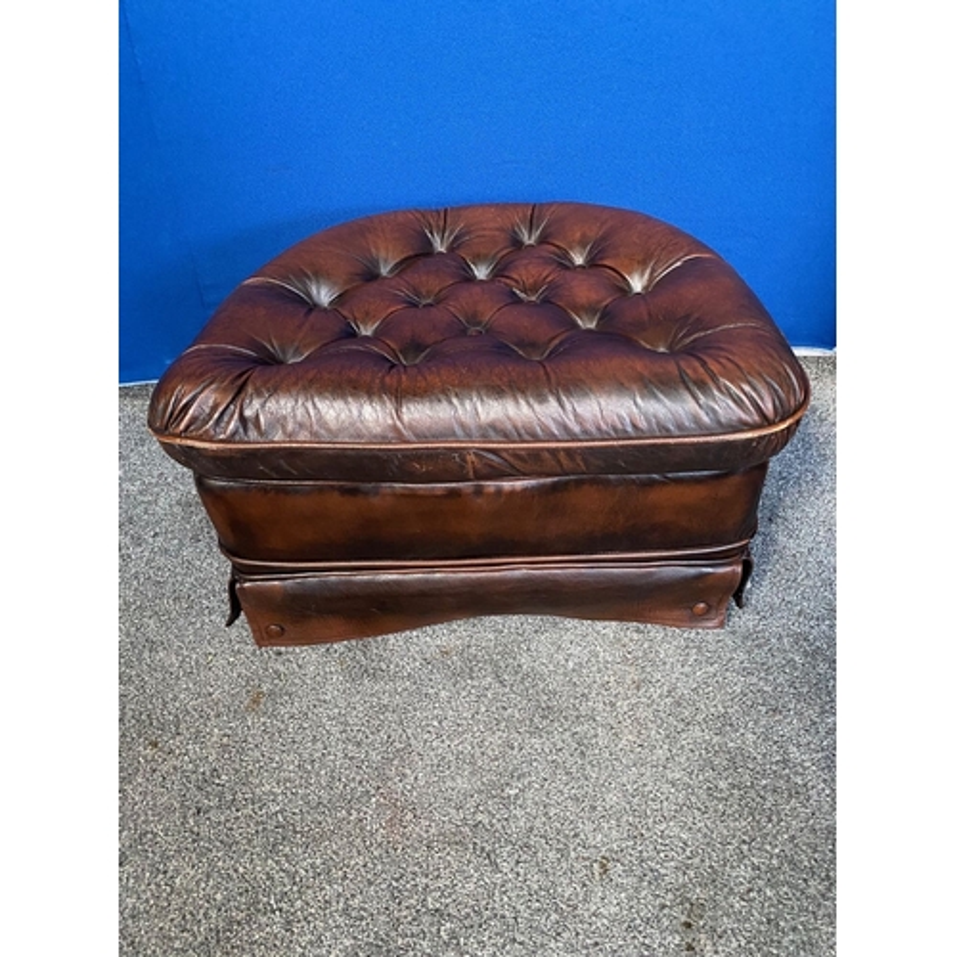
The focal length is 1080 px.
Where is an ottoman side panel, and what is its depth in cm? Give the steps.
Pixel: (481, 519)
Endpoints: (213, 523), (756, 511)
Size in pixels = sqrt((756 - 213)**2 + (523 - 511)**2) = 543 px
Physical size ~ 54.5 cm
Depth = focal length * physical size / size in pixels = 1080 * 54.5 / 543 = 108.4 cm
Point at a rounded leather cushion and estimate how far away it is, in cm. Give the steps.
Pixel: (483, 353)
Endpoints: (167, 370), (781, 341)
Size in pixels = sqrt((781 - 167)**2 + (370 - 341)**2) = 615 px
Physical size ~ 61.5 cm
Depth = focal length * physical size / size in pixels = 1080 * 61.5 / 615 = 108.0 cm
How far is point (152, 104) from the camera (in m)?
1.41
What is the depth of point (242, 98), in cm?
140.8
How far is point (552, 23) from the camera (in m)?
1.35
